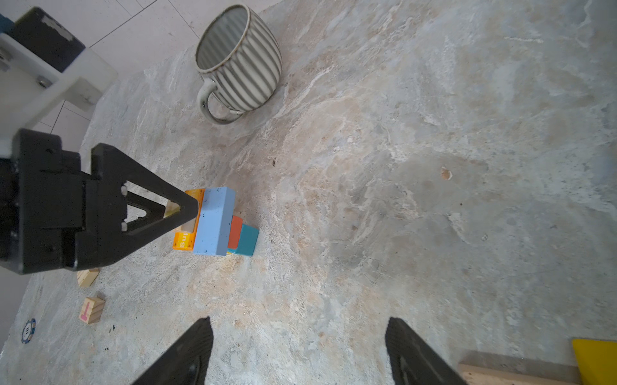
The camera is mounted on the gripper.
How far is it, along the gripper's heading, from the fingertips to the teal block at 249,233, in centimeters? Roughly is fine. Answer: 14
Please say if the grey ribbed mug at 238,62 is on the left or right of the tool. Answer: left
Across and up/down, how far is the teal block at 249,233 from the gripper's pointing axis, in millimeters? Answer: left by 50, then down by 42
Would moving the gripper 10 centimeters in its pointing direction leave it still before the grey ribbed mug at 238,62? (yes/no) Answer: Yes
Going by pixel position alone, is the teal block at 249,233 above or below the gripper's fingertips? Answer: Above
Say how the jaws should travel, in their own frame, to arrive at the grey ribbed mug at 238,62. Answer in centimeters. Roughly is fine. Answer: left by 6, then up by 11, then forward by 21
